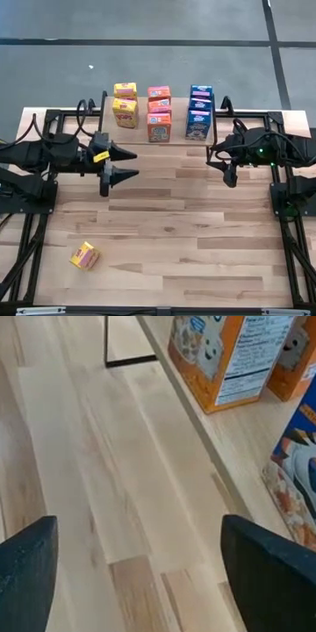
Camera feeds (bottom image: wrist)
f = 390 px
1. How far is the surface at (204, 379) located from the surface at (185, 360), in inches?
~1.2in
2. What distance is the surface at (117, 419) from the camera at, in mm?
464mm.
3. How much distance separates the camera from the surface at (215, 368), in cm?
Roughly 24.8cm.
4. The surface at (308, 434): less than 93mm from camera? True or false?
false
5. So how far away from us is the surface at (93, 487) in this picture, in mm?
403mm.
